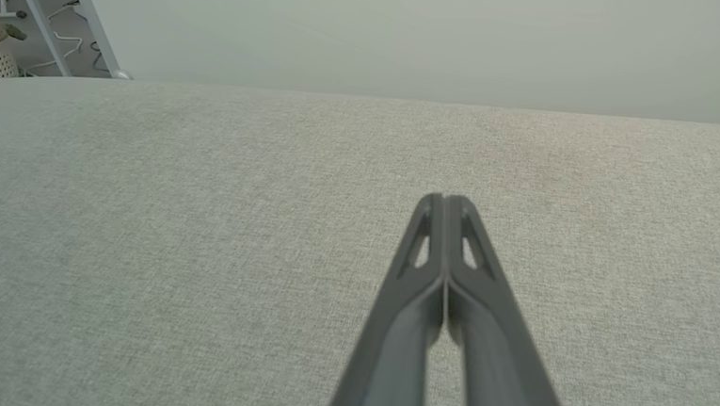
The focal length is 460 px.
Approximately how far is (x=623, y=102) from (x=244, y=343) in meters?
0.559

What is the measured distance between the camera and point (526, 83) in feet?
1.992

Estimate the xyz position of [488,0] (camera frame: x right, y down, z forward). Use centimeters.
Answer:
(16.1, -25.8, 55.7)

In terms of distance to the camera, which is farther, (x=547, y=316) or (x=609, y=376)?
(x=547, y=316)

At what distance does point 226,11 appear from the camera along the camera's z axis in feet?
2.350

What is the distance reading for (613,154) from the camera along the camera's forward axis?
1.164 feet

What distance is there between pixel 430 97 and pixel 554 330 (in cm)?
49.4

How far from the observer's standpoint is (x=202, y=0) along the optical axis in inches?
28.35

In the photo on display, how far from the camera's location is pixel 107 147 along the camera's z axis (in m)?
0.419

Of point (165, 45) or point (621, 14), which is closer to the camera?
point (621, 14)

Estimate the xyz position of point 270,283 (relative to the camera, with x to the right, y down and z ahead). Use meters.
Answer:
(-0.051, 0.046, 0.282)

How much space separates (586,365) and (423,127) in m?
0.250

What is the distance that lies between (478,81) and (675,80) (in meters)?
0.256

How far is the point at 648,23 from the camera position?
50.2 cm

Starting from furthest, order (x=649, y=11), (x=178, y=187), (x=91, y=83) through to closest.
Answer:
(x=91, y=83), (x=649, y=11), (x=178, y=187)

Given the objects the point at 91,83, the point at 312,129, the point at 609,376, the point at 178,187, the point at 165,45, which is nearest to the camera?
the point at 609,376

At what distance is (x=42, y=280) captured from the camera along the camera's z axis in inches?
12.01

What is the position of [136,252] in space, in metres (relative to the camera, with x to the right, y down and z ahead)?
(-0.138, 0.030, 0.313)

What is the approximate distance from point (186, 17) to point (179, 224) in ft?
1.795

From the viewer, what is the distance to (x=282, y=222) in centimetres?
31.9

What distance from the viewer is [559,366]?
221 millimetres

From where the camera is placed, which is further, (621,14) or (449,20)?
(449,20)

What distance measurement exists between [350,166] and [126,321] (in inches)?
6.86
